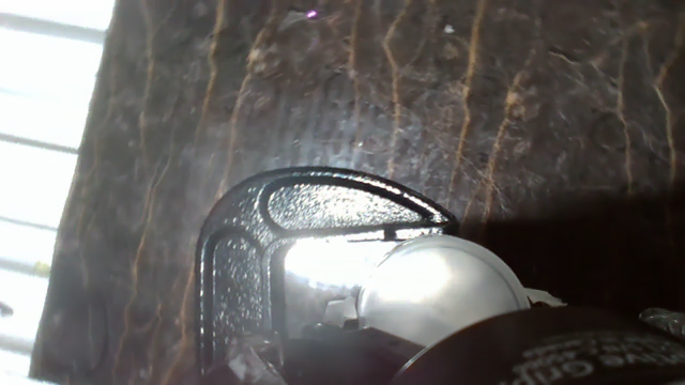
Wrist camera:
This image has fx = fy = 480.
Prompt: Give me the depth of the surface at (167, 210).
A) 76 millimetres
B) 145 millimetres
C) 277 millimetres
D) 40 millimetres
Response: C) 277 millimetres

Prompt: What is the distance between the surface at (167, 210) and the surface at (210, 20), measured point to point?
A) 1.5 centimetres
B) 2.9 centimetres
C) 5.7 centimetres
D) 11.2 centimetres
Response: D) 11.2 centimetres

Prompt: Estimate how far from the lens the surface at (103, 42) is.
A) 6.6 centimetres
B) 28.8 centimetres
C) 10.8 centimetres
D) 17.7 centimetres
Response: B) 28.8 centimetres

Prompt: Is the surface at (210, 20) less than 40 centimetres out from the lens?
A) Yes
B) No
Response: A) Yes

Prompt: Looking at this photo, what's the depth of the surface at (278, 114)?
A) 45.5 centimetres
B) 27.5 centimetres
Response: B) 27.5 centimetres

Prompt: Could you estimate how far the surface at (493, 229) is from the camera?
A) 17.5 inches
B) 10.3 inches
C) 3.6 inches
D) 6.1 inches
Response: B) 10.3 inches

